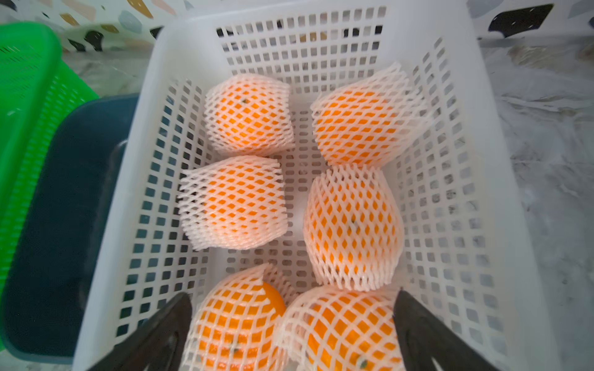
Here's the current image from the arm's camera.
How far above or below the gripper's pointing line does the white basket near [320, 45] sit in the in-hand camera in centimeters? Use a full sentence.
For the arm to point straight at the white basket near [320, 45], its up/down shift in the gripper's own frame is 11.1 centimetres up.
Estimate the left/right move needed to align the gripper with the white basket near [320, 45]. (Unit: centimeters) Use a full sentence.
Laterally, the white basket near [320, 45] lies away from the gripper tips by 2.6 centimetres to the right.
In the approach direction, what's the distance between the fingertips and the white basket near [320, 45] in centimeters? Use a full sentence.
In the pointing direction, the distance still to close between the jaws and the white basket near [320, 45] is 18.7 centimetres.
